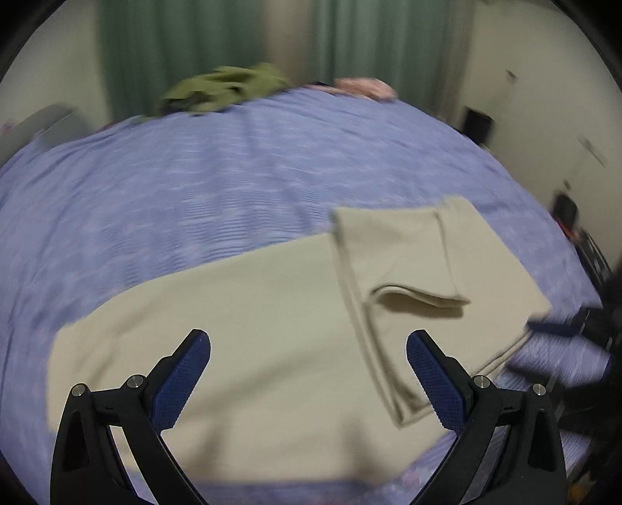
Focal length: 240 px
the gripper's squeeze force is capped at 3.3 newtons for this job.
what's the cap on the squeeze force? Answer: it's capped at 3.3 newtons.
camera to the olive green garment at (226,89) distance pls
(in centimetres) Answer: 72.9 cm
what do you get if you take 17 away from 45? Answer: 45 minus 17 is 28.
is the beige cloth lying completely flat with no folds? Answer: no, its right side is folded over.
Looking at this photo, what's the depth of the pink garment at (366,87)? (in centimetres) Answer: 94.4 cm
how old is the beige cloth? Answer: can't tell from a photo
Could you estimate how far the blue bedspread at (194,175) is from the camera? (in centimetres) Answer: 38.6 cm
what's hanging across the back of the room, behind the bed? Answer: green curtains
